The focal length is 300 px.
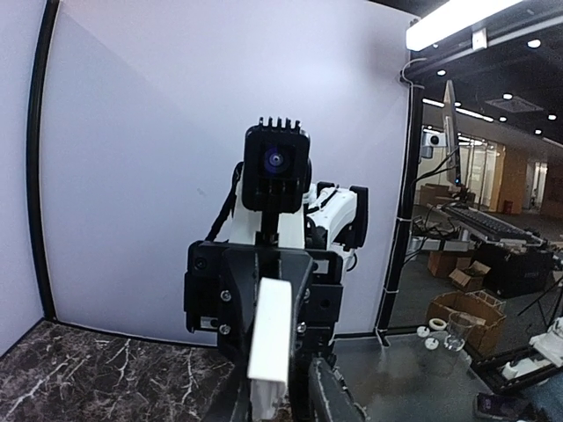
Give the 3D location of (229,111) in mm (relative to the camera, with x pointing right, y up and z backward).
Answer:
(-105, 236, -675)

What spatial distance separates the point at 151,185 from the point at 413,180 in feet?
2.157

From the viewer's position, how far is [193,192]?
710 mm

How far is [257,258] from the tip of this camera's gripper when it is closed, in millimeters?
82

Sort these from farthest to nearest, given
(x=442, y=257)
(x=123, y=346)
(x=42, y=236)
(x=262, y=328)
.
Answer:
1. (x=442, y=257)
2. (x=42, y=236)
3. (x=123, y=346)
4. (x=262, y=328)

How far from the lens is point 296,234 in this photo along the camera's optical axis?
0.652 ft

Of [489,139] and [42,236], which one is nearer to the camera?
[42,236]

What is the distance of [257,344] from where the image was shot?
0.075 m

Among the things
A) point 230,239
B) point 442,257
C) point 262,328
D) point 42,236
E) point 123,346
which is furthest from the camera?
point 442,257

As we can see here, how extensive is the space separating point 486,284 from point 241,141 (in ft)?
11.997

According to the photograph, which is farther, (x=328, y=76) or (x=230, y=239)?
(x=328, y=76)

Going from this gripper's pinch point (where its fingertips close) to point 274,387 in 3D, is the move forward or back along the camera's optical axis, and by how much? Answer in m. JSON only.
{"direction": "back", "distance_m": 0.024}

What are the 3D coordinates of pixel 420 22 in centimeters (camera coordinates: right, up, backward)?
(28.0, 36.2, -44.9)

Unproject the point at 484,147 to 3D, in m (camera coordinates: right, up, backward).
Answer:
(2.923, 0.903, -3.431)

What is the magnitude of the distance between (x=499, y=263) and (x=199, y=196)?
362.5 centimetres

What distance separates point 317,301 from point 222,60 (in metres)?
0.638

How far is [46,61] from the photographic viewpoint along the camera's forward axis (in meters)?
0.602

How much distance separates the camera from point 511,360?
1.989 ft

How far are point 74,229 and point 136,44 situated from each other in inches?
20.50

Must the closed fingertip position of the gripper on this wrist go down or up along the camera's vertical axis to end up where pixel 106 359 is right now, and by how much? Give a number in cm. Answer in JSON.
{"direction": "down", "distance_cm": 30.2}

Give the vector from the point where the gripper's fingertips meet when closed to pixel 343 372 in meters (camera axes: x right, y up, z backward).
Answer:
(0.165, -0.333, -0.555)

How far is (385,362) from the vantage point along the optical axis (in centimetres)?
68.2

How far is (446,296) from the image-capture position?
1.892 m

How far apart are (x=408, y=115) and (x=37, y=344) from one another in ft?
3.728

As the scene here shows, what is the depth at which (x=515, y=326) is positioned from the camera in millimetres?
2030

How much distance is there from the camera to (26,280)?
2.137 feet

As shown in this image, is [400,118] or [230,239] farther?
[400,118]
